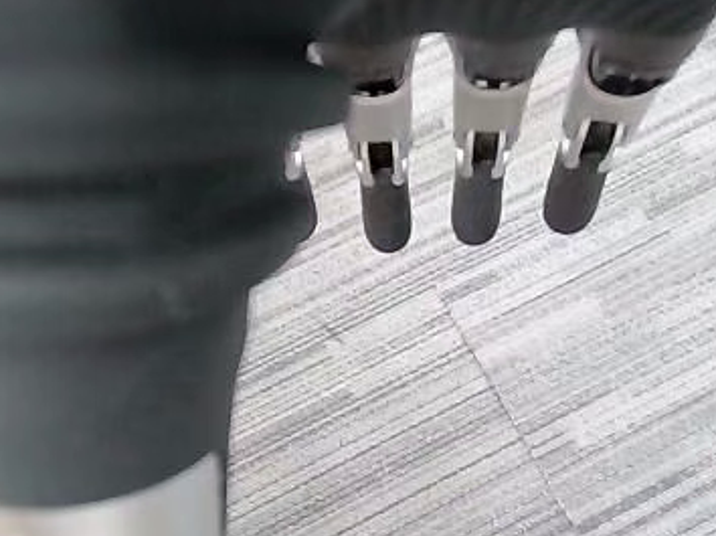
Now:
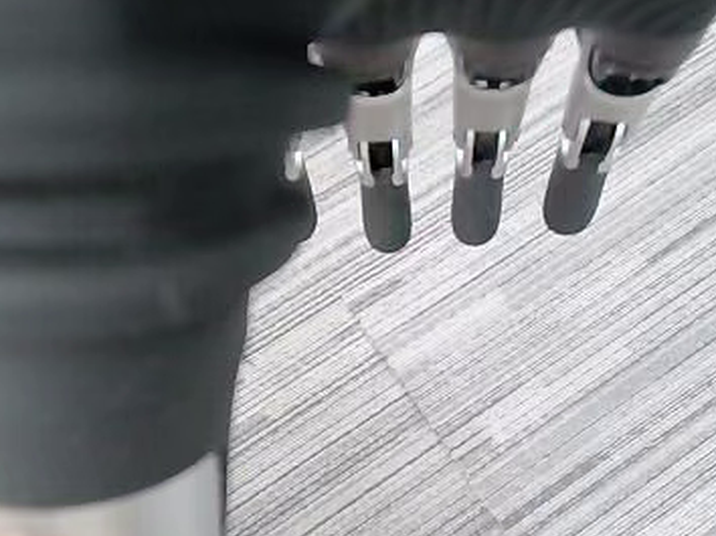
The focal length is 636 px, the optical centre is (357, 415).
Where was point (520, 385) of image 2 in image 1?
[608, 392]
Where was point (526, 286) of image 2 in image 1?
[624, 293]
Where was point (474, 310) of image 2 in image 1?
[569, 312]
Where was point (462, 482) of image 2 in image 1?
[540, 481]
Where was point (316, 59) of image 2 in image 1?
on the gripper
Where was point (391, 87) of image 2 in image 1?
on the gripper
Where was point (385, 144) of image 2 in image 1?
on the gripper
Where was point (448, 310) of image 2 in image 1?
[542, 310]
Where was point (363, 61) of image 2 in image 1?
on the gripper
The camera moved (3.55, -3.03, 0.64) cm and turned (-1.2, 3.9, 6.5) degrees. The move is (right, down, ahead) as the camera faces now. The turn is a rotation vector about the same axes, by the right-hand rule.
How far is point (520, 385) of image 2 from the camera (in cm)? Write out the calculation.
Match in image 1: (608, 392)
Lens distortion: small
With the camera's turn undone = (608, 392) rotated by (1.2, -3.9, -6.5) degrees = (555, 354)
Parallax in x = 555 − 520 = 35 px
Pixels from centre = 555 − 357 = 198 px
Depth = (focal length × move right − pixels from centre × move ahead) ÷ parallax = (636 × 3.55 − 198 × 0.64) ÷ 35 = (2257.8 − 126.72) ÷ 35 = 2131.08 ÷ 35 = 60.9 cm
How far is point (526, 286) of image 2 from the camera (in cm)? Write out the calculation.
Match in image 1: (624, 293)
Lens distortion: small
With the camera's turn undone = (624, 293) rotated by (1.2, -3.9, -6.5) degrees = (560, 256)
Parallax in x = 560 − 526 = 34 px
Pixels from centre = 560 − 357 = 203 px
Depth = (focal length × move right − pixels from centre × move ahead) ÷ parallax = (636 × 3.55 − 203 × 0.64) ÷ 34 = (2257.8 − 129.92) ÷ 34 = 2127.88 ÷ 34 = 62.6 cm
